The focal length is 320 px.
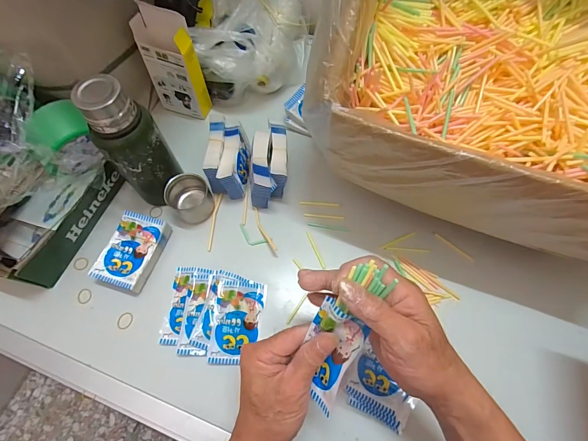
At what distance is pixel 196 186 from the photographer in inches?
19.34

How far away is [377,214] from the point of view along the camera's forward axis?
1.666ft

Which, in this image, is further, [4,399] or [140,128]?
[4,399]

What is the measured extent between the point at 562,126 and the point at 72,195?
63.4cm

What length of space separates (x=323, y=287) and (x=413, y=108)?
220 millimetres

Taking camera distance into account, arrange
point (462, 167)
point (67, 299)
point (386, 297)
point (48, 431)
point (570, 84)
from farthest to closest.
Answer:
point (48, 431) > point (67, 299) > point (570, 84) > point (462, 167) > point (386, 297)

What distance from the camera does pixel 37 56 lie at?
1.404ft

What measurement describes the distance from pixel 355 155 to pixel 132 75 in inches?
17.03

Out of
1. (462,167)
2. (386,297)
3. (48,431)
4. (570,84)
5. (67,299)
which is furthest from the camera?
(48,431)

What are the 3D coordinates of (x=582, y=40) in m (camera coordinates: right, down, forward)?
(0.304, -0.190, 0.342)

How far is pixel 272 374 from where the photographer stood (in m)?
0.289

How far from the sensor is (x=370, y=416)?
0.388 meters

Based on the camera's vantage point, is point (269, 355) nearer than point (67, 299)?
Yes

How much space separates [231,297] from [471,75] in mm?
389

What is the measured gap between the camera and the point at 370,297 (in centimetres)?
26.1

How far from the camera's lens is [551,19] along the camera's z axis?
1.145 feet

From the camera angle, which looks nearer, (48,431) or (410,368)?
(410,368)

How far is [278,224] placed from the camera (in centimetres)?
50.0

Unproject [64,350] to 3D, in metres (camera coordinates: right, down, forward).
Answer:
(-0.317, 0.180, 0.449)

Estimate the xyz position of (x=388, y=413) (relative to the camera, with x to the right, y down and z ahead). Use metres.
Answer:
(0.111, 0.229, 0.385)

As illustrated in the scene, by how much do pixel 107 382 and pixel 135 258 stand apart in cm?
18.2

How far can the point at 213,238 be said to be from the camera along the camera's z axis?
49.3cm

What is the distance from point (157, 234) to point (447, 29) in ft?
1.483
